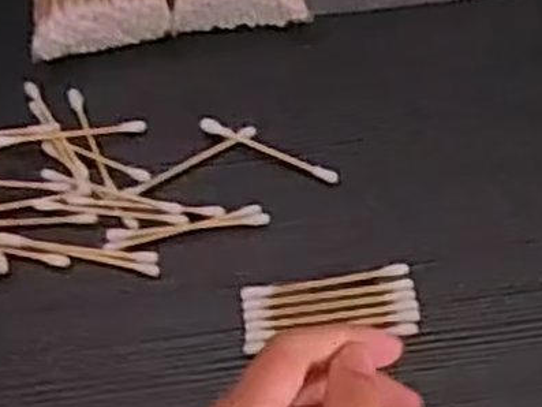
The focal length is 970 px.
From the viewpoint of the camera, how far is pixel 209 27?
0.49m

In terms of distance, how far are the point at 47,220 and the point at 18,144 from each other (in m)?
0.05

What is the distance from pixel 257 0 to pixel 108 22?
74 millimetres

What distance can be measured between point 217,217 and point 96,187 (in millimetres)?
59

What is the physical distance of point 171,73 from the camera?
0.48m

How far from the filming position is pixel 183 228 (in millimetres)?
423

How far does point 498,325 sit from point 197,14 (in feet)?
0.71

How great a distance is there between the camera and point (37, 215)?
433mm

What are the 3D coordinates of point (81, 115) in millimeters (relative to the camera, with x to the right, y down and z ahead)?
(-90, -42, 467)

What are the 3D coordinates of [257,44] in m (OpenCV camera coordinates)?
(-0.007, -0.080, 0.490)

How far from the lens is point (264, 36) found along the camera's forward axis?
493mm

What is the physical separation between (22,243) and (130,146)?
0.07 meters

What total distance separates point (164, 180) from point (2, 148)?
0.08 metres

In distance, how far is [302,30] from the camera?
49.4cm

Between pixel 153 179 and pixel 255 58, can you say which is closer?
pixel 153 179

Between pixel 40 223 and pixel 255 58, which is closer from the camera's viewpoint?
pixel 40 223

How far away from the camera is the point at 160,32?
487 millimetres

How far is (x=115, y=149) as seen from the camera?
17.84 inches

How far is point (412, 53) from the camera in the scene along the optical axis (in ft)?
1.60

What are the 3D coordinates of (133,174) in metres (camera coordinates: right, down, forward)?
(-0.062, -0.013, 0.443)
